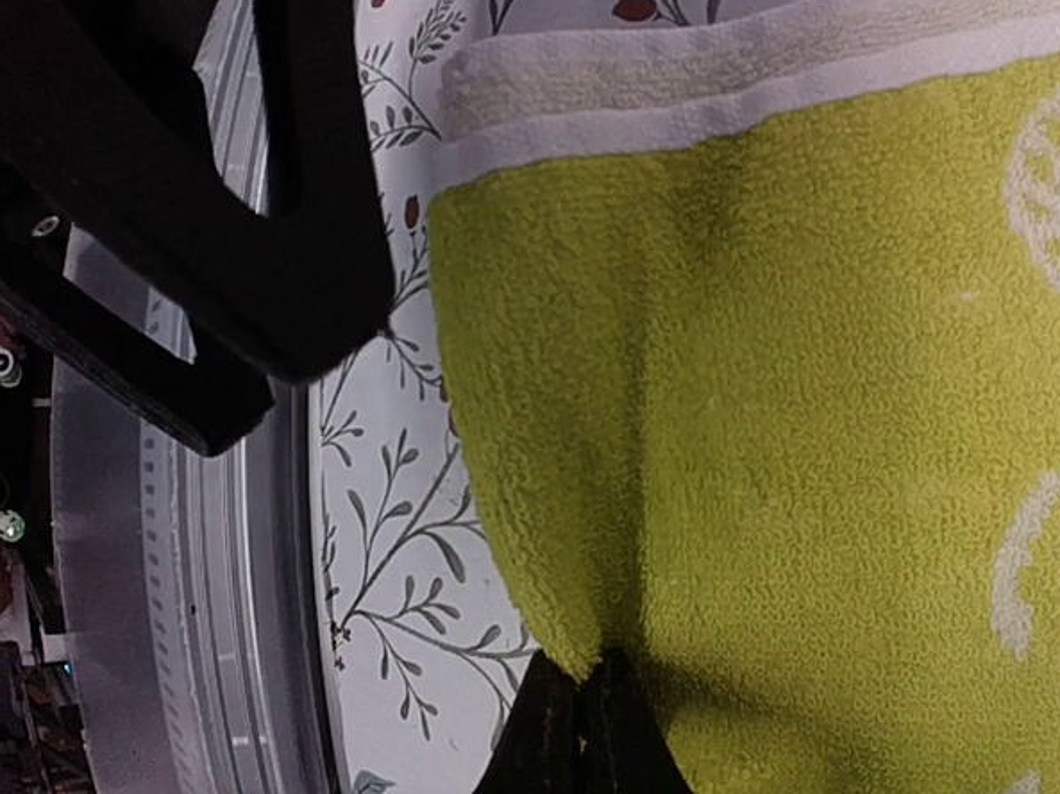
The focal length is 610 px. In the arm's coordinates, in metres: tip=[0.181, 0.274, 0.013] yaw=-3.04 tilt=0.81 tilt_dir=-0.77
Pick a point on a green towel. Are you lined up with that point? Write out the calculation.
Green towel: at (790, 338)
Going straight down, the gripper lands at: (581, 672)
Error right in the picture: about 0.036 m
Error up in the picture: about 0.052 m
Picture right, in the arm's axes = (cos(yaw), sin(yaw)) = (cos(-3.04), sin(-3.04)) = (-0.995, -0.101)
Picture up, in the arm's axes = (-sin(yaw), cos(yaw)) = (0.101, -0.995)
Move = error right * picture right + error up * picture up = 0.036 * (-0.995, -0.101) + 0.052 * (0.101, -0.995) = (-0.031, -0.055) m
New position = tip + move = (0.181, 0.274) + (-0.031, -0.055) = (0.150, 0.219) m
Length of the move = sqrt((-0.031)^2 + (-0.055)^2) = 0.063 m
Lined up (within 0.02 m)? 0.063 >= 0.02, so no
